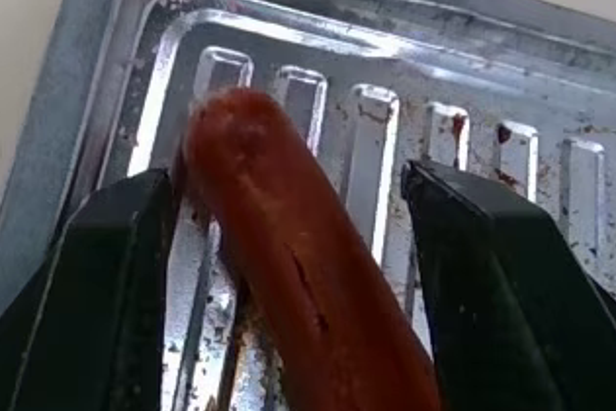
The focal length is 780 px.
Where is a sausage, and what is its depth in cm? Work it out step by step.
Position in the image: (364, 394)
Opposite edges: (289, 375), (405, 319)
Size in pixels = √((405 − 289)² + (375 − 319)²) = 129 px
Actual size ≈ 1.8 cm
Distance = focal length × actual size / size in pixels = 780 × 1.8 / 129 = 10.9 cm
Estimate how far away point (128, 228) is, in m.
0.077
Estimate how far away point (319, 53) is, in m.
0.143
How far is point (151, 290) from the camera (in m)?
0.082
